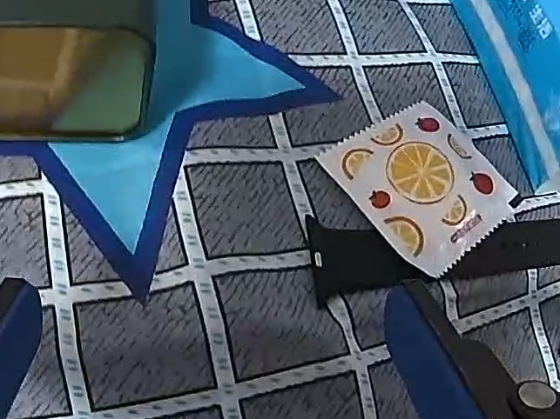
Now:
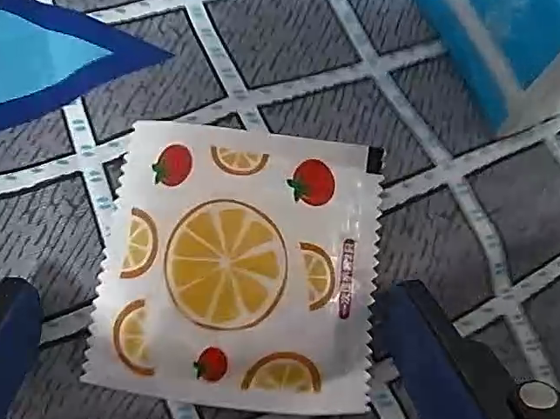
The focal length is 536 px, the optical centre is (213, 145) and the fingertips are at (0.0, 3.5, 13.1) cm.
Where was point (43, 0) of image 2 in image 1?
[253, 36]
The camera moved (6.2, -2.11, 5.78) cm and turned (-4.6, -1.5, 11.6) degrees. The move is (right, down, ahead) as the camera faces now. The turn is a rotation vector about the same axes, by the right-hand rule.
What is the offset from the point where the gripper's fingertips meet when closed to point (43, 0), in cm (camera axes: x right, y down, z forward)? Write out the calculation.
In image 1: (253, 36)
Lens distortion: large, but it has little effect on this depth
Without the rotation = (253, 36) rotated by (4.6, 1.5, -11.6) degrees = (240, -17)
Disparity in x = 240 - 43 = 197 px
Pixels from centre = 240 - 213 = 27 px
Depth = (focal length * move right - pixels from centre * move ahead) / disparity = (536 * 6.2 - 27 * 5.78) / 197 = (3323.2 - 156.06) / 197 = 3167.14 / 197 = 16.1 cm
Right of the camera ≈ -5.4 cm
Down from the camera ≈ -4.6 cm
Offset = (right, down, depth) - fingertips = (-5.4, -4.6, 16.1) - (0.0, 3.5, 13.1) = (-5.4, -8.1, 3.0) cm
Would the fingertips close on that exact spot? no
